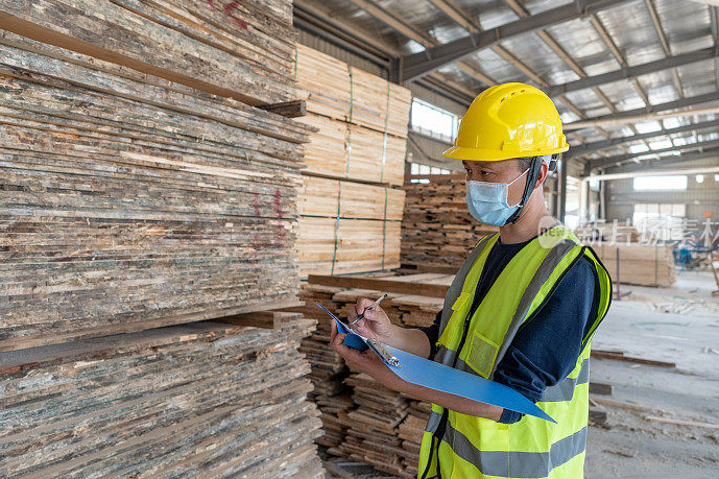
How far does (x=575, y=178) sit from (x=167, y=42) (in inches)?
1206

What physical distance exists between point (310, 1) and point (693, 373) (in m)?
9.09

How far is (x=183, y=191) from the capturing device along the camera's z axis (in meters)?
2.32

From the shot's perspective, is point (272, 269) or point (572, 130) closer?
point (272, 269)

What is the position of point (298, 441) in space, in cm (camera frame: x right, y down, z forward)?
(-37, 123, 308)

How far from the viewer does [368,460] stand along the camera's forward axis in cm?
408

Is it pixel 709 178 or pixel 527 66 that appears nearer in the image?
pixel 527 66

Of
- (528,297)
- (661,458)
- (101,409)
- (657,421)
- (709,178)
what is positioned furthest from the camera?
(709,178)

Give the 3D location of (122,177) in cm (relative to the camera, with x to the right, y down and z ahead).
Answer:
(-99, -26, 209)

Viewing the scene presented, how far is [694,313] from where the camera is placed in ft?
38.4

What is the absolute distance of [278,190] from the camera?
285cm

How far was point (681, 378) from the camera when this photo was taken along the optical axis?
22.2ft

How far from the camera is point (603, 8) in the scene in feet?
33.9

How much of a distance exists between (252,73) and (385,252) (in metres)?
3.33

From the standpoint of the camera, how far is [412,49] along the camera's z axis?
502 inches

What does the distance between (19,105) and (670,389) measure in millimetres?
7133

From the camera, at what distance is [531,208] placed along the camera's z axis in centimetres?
182

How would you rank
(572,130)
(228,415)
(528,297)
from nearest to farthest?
(528,297) < (228,415) < (572,130)

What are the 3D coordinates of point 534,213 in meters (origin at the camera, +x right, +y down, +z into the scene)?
(0.63, -0.09, 1.82)

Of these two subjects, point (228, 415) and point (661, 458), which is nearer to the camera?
point (228, 415)

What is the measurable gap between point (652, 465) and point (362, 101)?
13.5 ft

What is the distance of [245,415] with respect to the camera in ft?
8.90

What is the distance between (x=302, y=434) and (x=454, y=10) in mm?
10016
